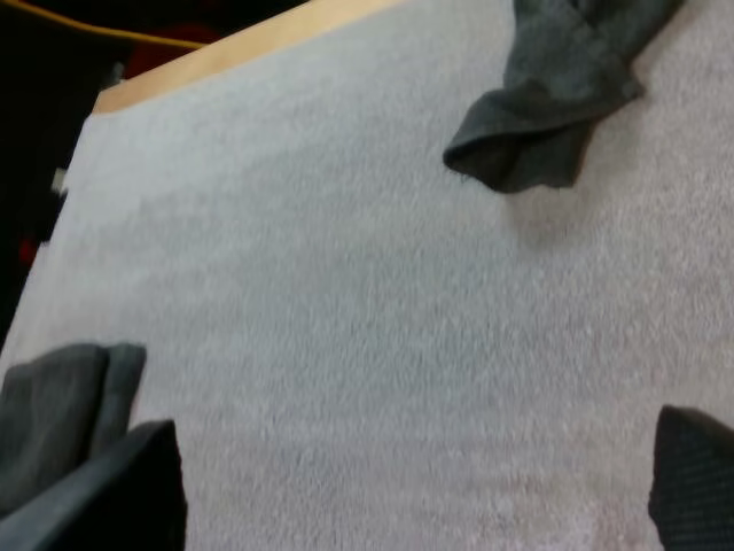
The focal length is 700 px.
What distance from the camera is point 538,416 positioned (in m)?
0.381

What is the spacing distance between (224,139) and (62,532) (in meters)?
0.634

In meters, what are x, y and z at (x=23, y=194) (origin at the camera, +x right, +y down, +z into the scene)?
(-0.424, -0.110, 0.848)

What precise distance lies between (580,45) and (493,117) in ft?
0.236

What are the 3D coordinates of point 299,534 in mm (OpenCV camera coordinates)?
(-48, 156, 442)

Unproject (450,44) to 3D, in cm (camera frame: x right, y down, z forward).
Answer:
(5.7, -18.5, 53.6)

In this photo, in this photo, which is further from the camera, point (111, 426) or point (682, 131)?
point (111, 426)

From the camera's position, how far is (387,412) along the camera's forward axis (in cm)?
44.0

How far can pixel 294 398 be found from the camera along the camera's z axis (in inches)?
19.31

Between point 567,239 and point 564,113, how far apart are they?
84 millimetres

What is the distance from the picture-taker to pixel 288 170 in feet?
1.952

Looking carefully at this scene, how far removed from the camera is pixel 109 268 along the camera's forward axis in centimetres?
70.3

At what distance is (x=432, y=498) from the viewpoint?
40.0 cm

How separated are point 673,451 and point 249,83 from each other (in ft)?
2.137

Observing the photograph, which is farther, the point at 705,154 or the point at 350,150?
the point at 350,150

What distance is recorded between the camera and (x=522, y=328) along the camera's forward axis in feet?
1.335

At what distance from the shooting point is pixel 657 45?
42.7 cm

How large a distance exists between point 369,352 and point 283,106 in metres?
0.281

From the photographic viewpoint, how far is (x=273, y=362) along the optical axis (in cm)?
51.7

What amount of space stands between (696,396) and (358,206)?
27.7cm

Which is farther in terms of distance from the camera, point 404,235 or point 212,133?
point 212,133
